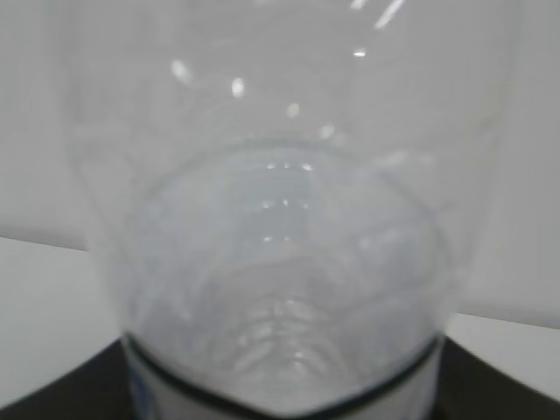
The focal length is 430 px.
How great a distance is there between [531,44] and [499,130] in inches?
2.15

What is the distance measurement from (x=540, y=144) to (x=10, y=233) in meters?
0.47

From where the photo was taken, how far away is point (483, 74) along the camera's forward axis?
0.865 ft

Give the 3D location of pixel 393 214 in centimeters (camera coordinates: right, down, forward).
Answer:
(8.3, 1.6, 32.0)

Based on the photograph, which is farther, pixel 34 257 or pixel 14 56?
pixel 34 257

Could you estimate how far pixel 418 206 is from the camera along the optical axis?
0.32m

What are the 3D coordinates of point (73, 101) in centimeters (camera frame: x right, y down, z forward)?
(-15.9, -7.0, 33.1)

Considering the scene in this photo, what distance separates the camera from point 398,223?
32.0 centimetres

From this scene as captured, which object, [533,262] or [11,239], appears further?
[11,239]

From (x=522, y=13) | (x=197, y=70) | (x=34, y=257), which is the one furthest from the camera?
(x=34, y=257)

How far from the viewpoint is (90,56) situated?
0.31 meters

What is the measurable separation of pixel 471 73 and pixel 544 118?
5.4 cm

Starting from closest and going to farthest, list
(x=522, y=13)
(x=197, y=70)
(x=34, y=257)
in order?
(x=522, y=13), (x=197, y=70), (x=34, y=257)

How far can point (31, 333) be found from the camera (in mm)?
327

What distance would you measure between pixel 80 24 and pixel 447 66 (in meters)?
0.25

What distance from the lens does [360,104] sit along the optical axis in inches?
11.78

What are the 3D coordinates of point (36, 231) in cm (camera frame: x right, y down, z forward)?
(-24.2, 3.7, 42.6)

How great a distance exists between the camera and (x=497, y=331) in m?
0.33

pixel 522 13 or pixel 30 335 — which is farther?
pixel 30 335

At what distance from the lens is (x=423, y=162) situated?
0.30 m

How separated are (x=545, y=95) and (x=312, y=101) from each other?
144 mm

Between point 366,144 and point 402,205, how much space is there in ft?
0.17

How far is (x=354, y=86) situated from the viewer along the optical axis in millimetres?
294
